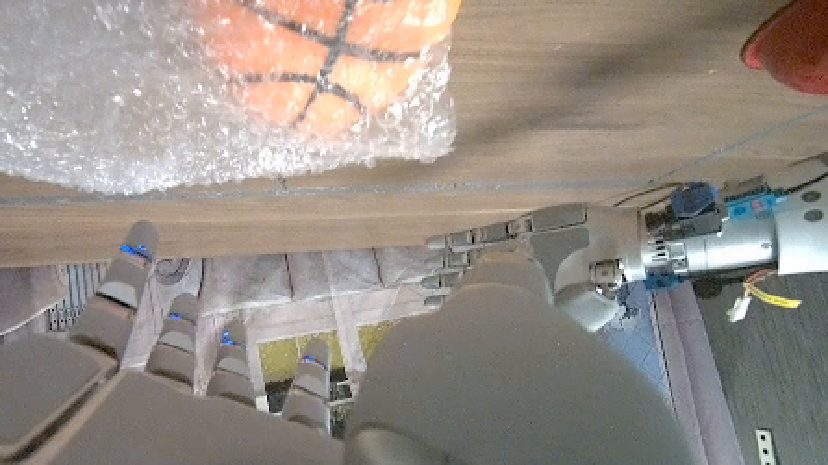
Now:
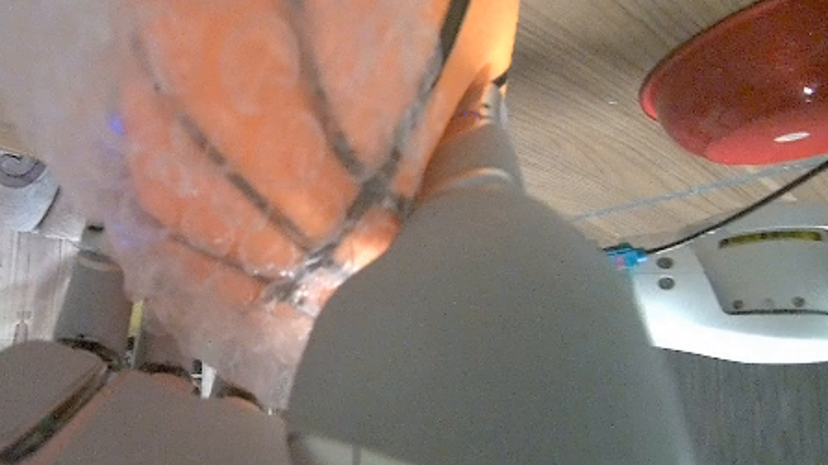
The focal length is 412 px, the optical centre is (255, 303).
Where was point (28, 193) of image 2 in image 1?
[182, 285]
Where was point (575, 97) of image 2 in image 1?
[670, 79]
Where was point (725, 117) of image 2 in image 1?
out of view
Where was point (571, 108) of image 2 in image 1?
[669, 87]
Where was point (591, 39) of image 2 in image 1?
[675, 42]
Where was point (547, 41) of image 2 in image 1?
[631, 57]
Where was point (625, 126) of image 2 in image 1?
[733, 81]
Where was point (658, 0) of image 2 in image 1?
[735, 0]
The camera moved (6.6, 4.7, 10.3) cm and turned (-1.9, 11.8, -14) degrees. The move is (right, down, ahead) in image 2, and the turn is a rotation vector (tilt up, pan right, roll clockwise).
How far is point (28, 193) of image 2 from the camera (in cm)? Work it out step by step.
Same point in image 1: (182, 285)
Lens distortion: small, but non-square pixels can throw off triangulation
Estimated depth ≈ 61.8 cm
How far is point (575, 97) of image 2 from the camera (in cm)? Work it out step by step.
Same point in image 1: (670, 79)
Lens distortion: small, but non-square pixels can throw off triangulation
Estimated depth ≈ 36.2 cm
